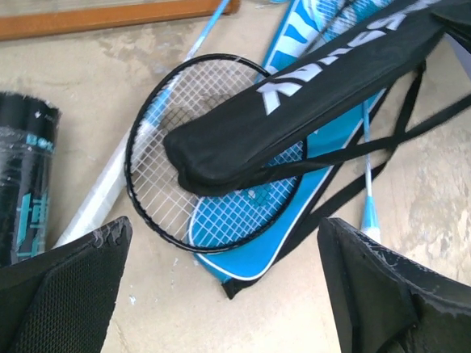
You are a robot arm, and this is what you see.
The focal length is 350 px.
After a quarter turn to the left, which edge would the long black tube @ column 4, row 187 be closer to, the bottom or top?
bottom
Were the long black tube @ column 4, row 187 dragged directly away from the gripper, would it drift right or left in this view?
left
